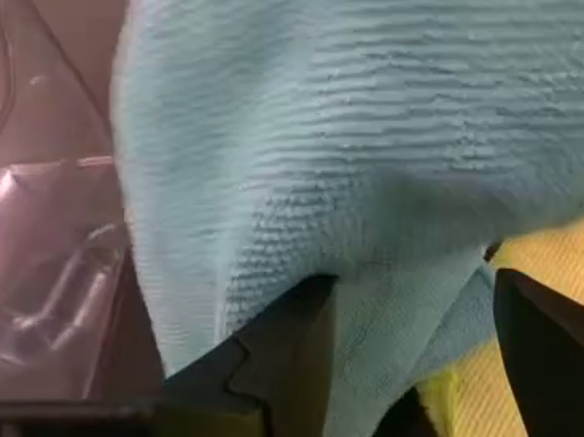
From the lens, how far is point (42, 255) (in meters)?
0.261

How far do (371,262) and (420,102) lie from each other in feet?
0.119

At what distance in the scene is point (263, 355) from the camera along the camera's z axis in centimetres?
7.0

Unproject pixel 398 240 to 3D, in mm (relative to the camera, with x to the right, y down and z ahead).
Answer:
(21, 4, 101)

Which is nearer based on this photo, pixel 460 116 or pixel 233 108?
pixel 460 116

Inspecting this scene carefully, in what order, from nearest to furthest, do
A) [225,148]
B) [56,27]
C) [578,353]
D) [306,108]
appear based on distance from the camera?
[578,353]
[306,108]
[225,148]
[56,27]

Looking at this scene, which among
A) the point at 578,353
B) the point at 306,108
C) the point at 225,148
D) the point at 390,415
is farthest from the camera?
the point at 390,415

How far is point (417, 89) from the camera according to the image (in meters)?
0.084

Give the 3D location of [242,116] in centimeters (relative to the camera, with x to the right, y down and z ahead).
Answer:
(-1.0, -2.1, 11.0)

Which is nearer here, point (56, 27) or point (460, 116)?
point (460, 116)

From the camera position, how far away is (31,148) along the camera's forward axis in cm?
30.9

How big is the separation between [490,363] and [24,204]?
0.240m

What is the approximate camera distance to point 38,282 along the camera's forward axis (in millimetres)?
253

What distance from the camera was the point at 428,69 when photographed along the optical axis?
82 millimetres

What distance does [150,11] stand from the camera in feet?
0.373

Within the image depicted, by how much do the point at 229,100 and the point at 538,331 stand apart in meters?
0.076

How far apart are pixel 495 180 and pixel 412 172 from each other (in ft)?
0.047

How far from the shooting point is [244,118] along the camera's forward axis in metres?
0.110

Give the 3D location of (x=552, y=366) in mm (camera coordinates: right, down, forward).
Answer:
(40, 23, 74)

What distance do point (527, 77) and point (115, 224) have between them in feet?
0.714

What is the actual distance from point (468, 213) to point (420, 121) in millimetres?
20

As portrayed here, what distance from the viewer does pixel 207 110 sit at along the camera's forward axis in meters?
0.115

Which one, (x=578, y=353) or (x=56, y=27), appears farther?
(x=56, y=27)
